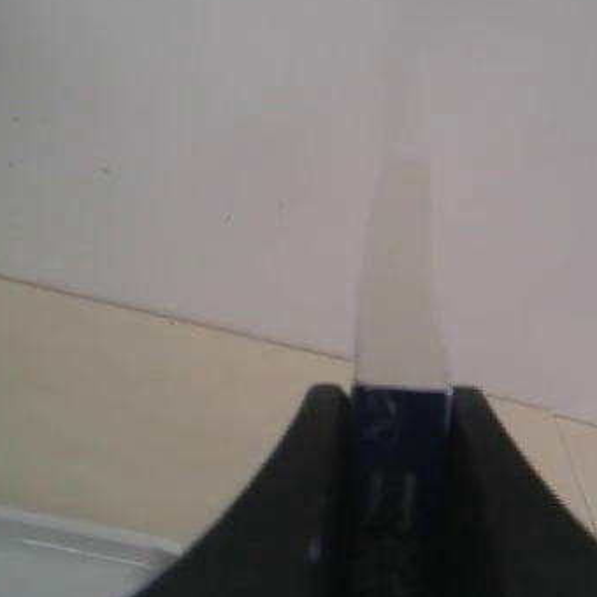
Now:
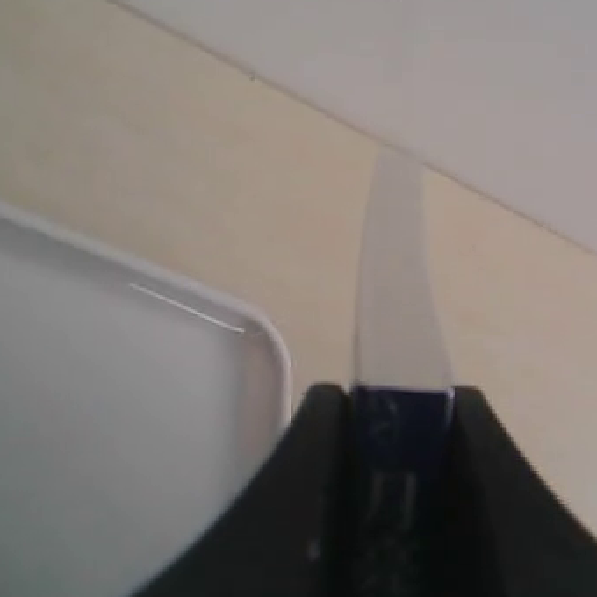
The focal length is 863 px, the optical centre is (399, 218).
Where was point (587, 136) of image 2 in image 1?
[484, 319]
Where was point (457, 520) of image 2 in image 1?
on the gripper
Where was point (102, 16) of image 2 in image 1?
[34, 310]
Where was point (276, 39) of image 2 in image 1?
[186, 295]
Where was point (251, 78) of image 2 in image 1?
[175, 327]
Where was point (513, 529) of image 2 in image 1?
on the gripper
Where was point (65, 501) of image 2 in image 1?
out of view
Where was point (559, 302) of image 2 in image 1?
hidden
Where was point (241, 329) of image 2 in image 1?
[158, 566]
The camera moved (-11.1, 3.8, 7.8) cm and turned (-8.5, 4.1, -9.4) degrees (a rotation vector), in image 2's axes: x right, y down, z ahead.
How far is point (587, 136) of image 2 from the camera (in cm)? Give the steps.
In image 1: (484, 319)
Lens distortion: small
Corrected for the turn = (484, 319) rotated by (8.5, -4.1, 9.4) degrees = (415, 198)
Disparity in x = 415 - 587 = -172 px
Pixels from centre = 415 - 399 = 16 px
Depth = (focal length * move right - pixels from centre * move ahead) / disparity = (863 * (-11.1) - 16 * 7.8) / (-172) = (-9579.3 - 124.8) / (-172) = -9704.1 / (-172) = 56.4 cm
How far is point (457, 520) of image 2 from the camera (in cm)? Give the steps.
In image 1: it moves with the camera, so can't triangulate
Depth: about 9.2 cm
